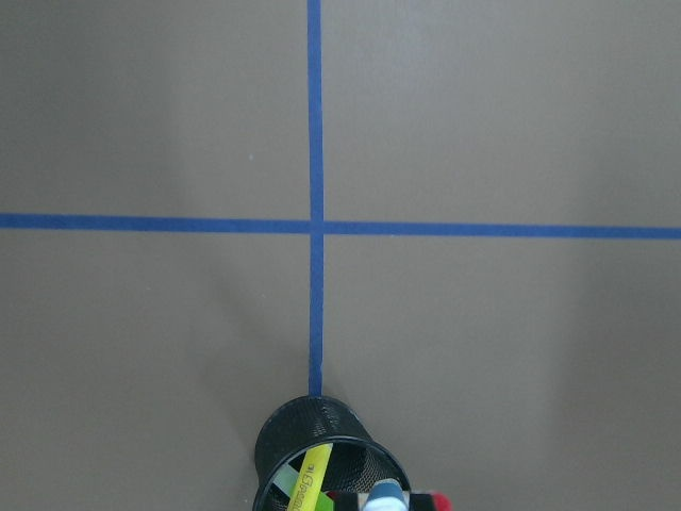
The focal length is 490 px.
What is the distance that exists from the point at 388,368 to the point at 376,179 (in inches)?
5.71

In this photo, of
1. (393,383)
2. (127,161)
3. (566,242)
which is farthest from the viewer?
(566,242)

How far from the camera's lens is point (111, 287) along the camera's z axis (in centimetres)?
33.9

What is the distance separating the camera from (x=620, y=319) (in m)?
0.412

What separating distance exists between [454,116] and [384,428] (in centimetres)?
24.8

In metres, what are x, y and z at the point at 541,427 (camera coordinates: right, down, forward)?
(0.163, 0.141, 0.398)

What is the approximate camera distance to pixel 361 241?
14.65 inches

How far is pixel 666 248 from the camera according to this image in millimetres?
421

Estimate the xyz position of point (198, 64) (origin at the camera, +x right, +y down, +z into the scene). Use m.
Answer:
(-0.102, -0.135, 0.351)

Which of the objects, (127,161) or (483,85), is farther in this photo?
(483,85)

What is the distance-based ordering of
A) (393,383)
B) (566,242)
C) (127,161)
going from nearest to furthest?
(127,161)
(393,383)
(566,242)

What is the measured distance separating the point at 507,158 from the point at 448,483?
0.858 ft

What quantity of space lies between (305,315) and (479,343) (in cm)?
14.0

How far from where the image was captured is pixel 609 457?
1.343ft

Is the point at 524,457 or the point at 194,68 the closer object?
the point at 194,68

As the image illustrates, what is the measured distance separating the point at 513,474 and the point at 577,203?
0.741 feet

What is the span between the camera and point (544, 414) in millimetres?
399

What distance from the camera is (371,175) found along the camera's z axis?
374 mm

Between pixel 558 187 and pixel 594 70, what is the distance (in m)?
0.104

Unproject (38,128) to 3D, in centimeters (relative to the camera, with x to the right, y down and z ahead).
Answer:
(-20.4, -8.5, 33.1)

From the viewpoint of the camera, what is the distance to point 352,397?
370 mm

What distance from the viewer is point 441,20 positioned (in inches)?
15.09
